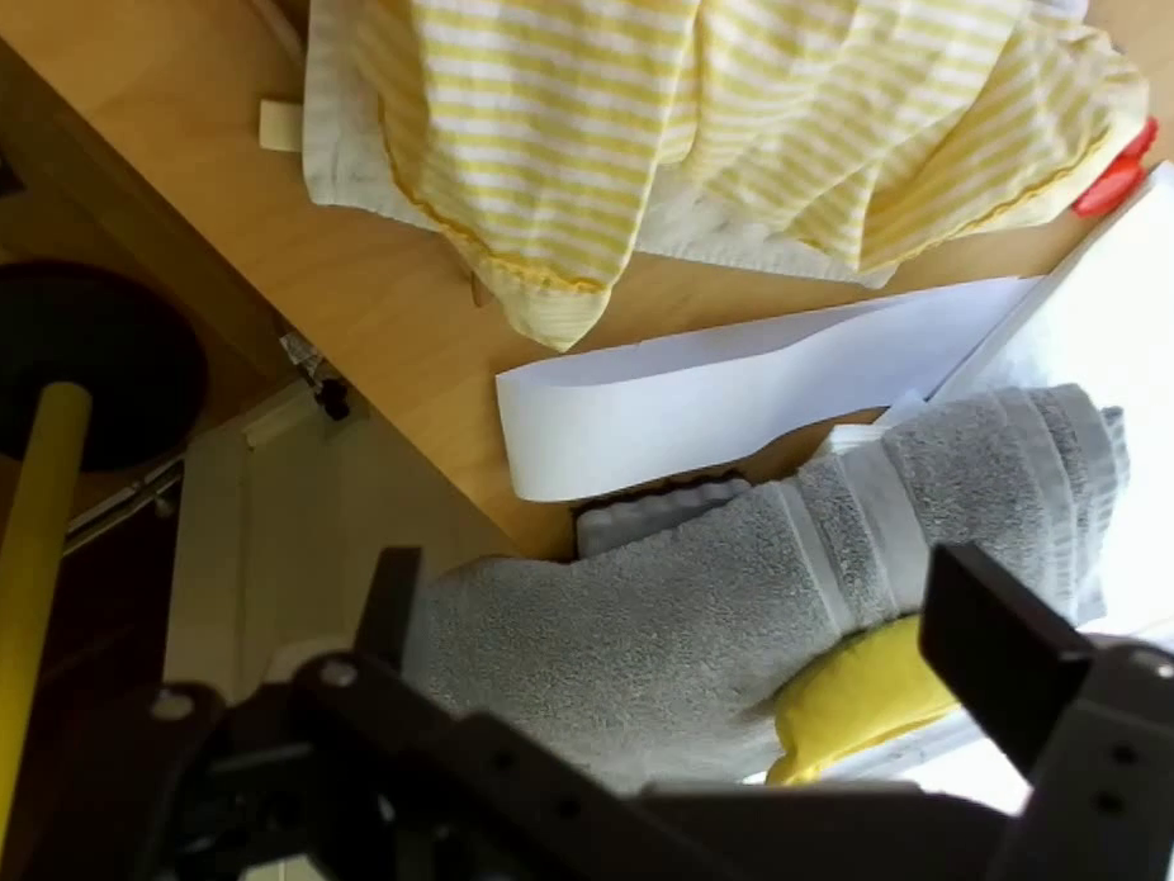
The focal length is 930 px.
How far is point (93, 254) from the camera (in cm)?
118.7
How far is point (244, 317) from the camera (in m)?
1.303
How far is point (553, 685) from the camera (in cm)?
53.5
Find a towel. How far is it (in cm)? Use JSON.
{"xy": [564, 126], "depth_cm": 28.0}
